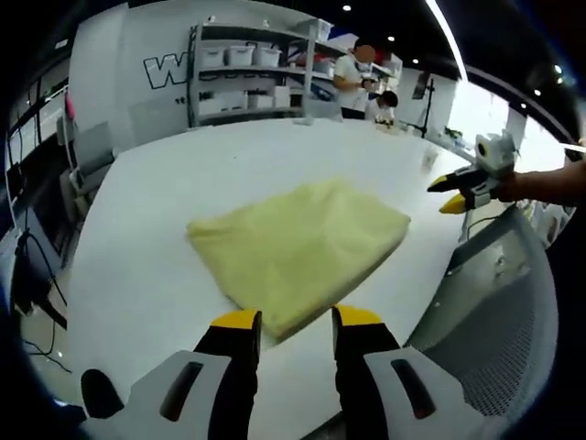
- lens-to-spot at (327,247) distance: 0.9ft
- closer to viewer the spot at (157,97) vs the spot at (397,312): the spot at (397,312)
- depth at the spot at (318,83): 9.7ft
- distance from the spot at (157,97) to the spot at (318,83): 8.9ft
